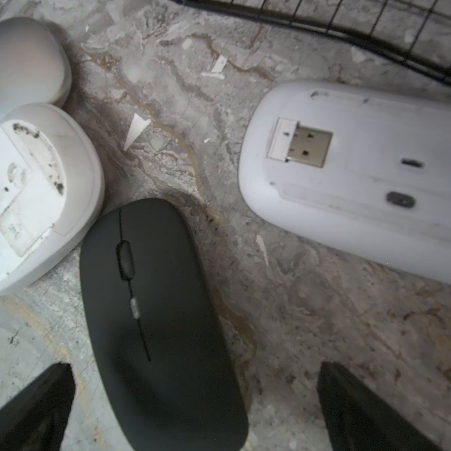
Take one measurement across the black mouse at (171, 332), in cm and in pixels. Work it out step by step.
Physical size ≈ 5.7 cm
Edges: (94, 356), (217, 319)
Size in the image = sqrt((217 - 94)^2 + (356 - 319)^2) = 128 px
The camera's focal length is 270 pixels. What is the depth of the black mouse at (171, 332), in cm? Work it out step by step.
Distance from the camera = focal length * physical size / size in the image = 270 * 5.7 / 128 = 12.0 cm
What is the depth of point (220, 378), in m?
0.109
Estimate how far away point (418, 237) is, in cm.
8.8
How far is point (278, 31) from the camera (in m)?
0.124
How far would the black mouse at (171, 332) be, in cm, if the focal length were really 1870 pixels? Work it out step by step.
Distance from the camera = focal length * physical size / size in the image = 1870 * 5.7 / 128 = 83.3 cm
